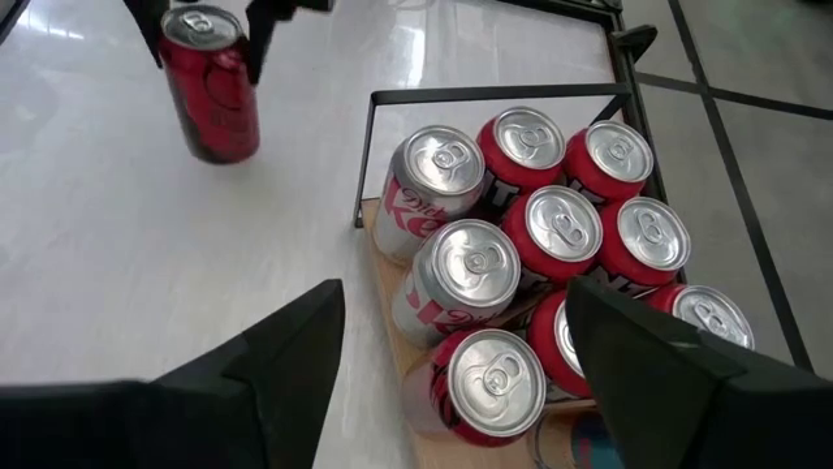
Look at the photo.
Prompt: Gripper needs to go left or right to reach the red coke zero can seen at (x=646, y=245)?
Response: right

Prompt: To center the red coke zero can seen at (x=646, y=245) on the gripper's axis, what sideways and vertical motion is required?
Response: right by 0.142 m and down by 0.049 m

